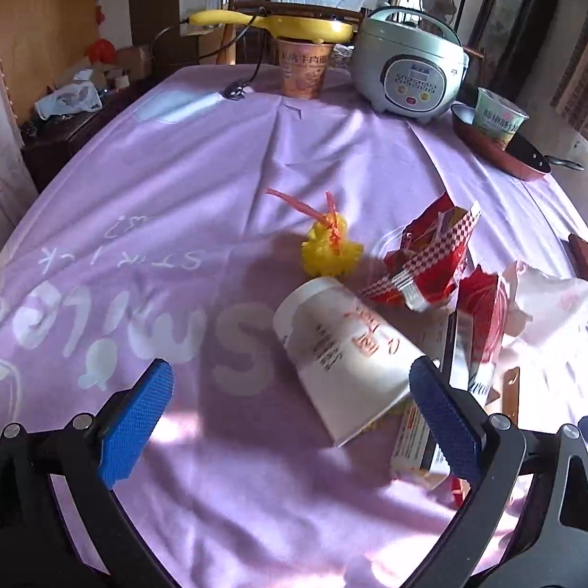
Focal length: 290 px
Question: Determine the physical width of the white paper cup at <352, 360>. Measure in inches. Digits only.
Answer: 2

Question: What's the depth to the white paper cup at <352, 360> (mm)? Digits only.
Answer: 130

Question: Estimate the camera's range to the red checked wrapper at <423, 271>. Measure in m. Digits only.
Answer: 0.15

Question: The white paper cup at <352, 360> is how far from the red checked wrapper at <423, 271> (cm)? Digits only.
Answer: 6

